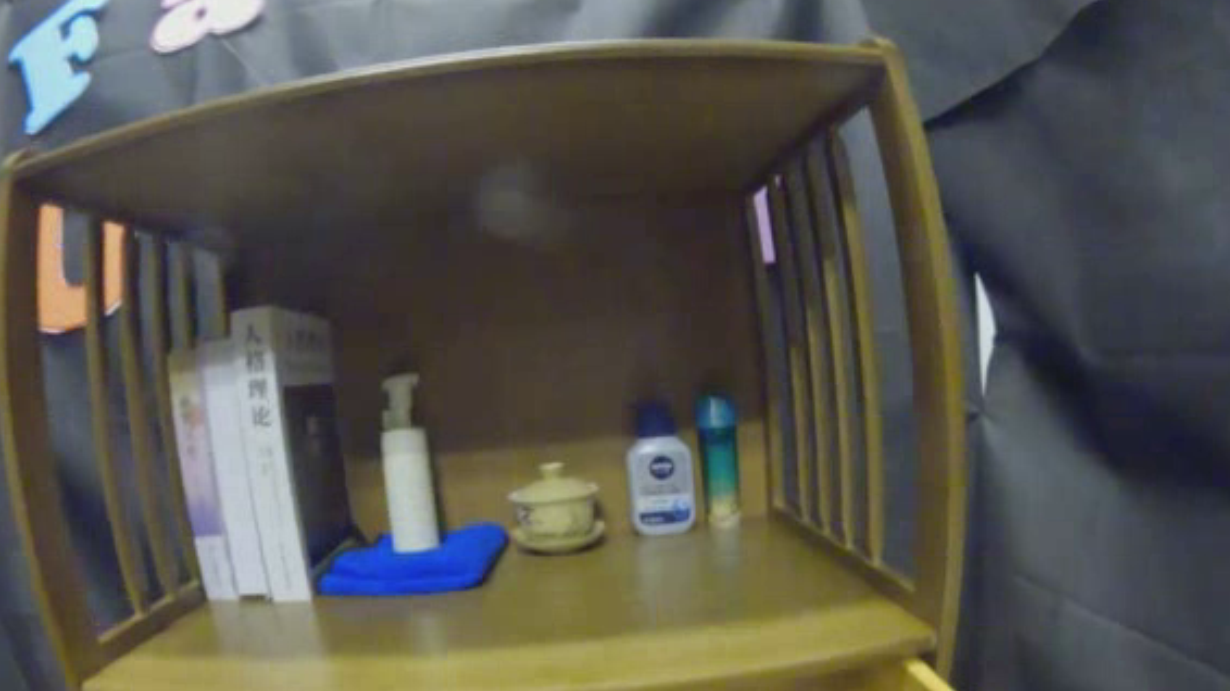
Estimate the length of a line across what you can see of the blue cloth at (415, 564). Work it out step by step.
Actual size ≈ 15.7 cm
Edges: (323, 579), (501, 551)
Apparent size = sqrt((501 - 323)^2 + (579 - 551)^2) = 180 px
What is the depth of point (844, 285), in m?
0.455
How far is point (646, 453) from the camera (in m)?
0.657
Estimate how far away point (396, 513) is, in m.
0.633
